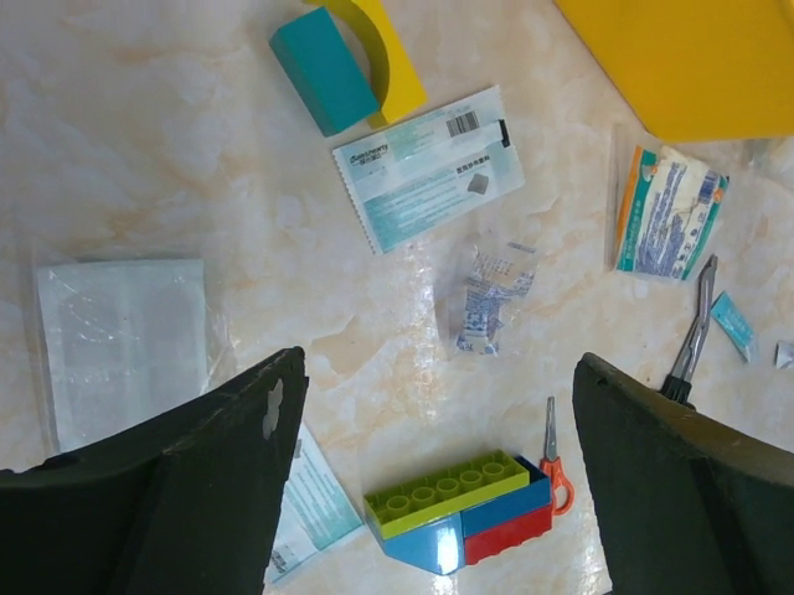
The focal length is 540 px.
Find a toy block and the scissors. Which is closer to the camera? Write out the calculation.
Toy block: at (307, 44), depth ≈ 23.5 cm
Scissors: at (551, 459), depth ≈ 37.1 cm
Depths: 23.5 < 37.1
Closer: toy block
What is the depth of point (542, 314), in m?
0.35
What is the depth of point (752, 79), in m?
0.27
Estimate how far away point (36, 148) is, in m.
0.22
